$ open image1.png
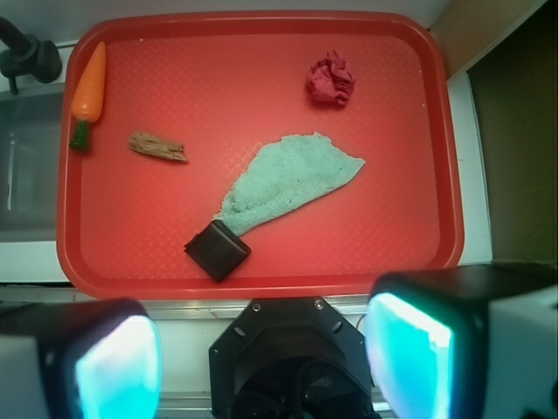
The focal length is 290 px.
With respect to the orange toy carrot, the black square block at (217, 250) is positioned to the right in the frame.
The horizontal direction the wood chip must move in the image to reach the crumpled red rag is right.
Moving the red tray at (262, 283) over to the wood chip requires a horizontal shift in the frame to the left.
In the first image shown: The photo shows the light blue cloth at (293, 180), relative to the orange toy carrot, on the right.
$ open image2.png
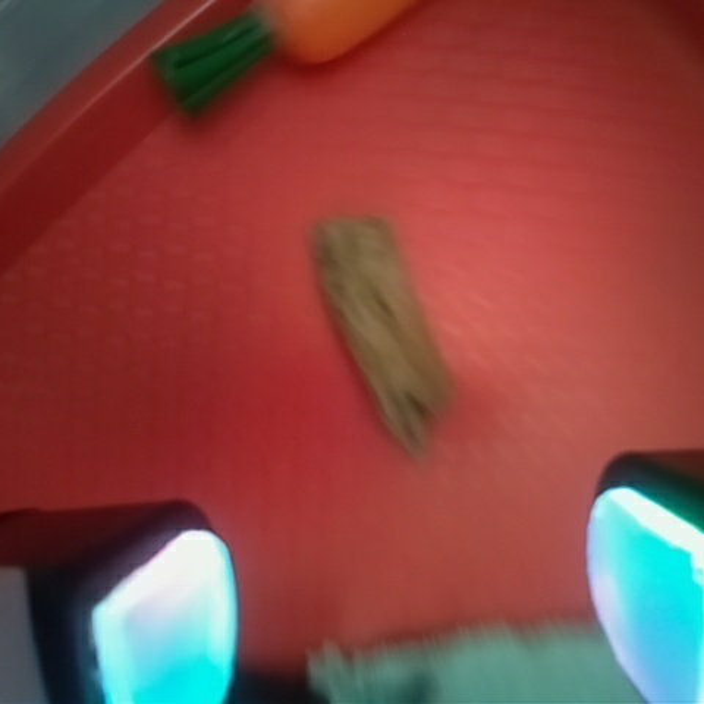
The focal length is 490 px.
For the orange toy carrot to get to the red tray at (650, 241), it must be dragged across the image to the right.
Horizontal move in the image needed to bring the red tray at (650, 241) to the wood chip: left.
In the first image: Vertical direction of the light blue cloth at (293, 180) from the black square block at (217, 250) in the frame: up
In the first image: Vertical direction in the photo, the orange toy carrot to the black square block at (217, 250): down.
